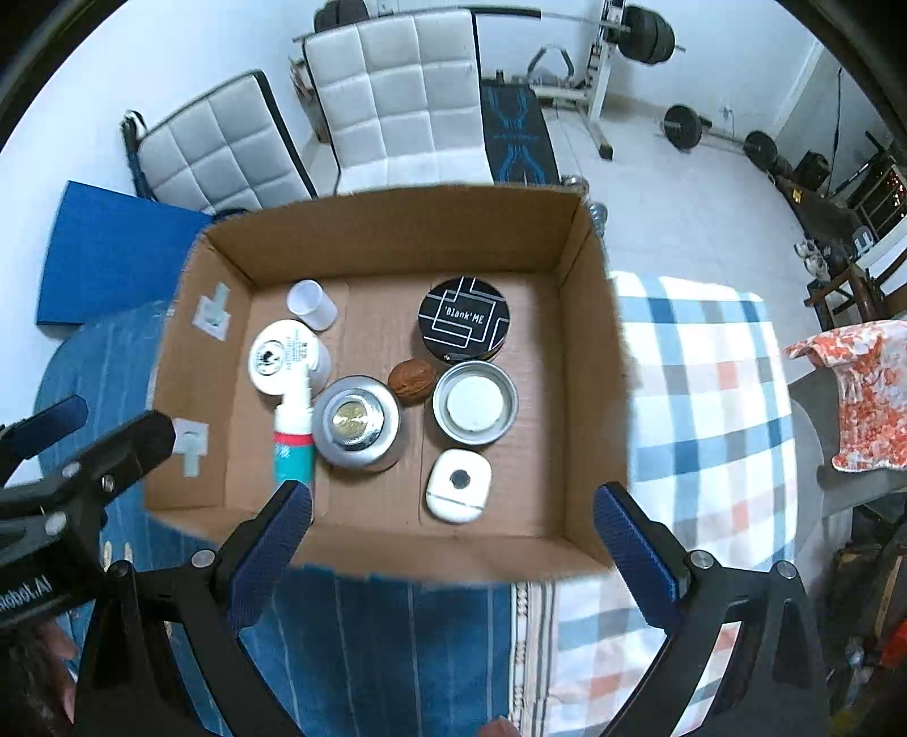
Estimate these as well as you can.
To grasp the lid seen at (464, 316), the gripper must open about 7 centimeters.
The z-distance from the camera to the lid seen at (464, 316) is 28 centimeters.
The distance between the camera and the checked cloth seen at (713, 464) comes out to 26 centimeters.
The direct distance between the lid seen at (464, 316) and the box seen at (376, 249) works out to 10 centimeters.
